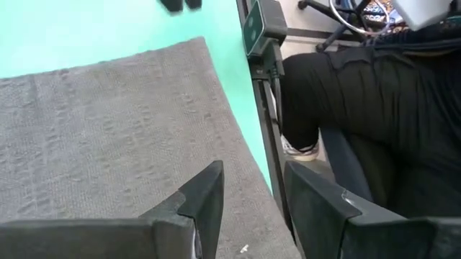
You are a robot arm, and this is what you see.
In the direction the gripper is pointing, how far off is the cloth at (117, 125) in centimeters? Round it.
The remaining forward travel before the fingers are even with the cloth at (117, 125) is 9cm.
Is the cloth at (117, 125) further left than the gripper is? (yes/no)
yes
